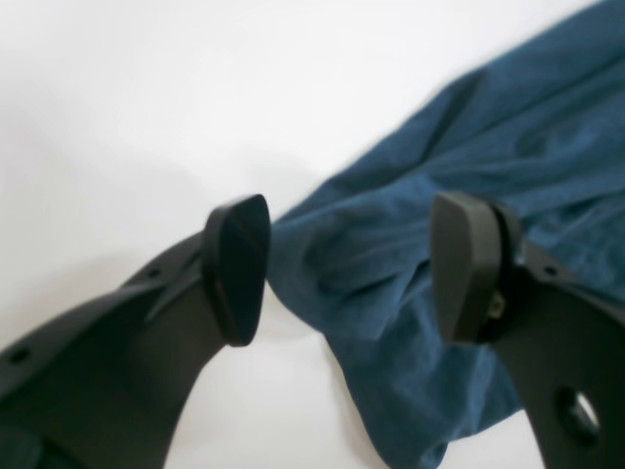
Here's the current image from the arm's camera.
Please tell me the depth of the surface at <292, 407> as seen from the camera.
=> approx. 0.198 metres
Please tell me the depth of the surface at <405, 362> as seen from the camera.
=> approx. 0.173 metres
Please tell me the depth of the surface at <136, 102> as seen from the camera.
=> approx. 0.198 metres
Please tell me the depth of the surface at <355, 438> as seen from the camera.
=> approx. 0.191 metres
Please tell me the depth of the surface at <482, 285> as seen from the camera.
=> approx. 0.075 metres
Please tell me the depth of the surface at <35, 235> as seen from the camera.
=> approx. 0.225 metres
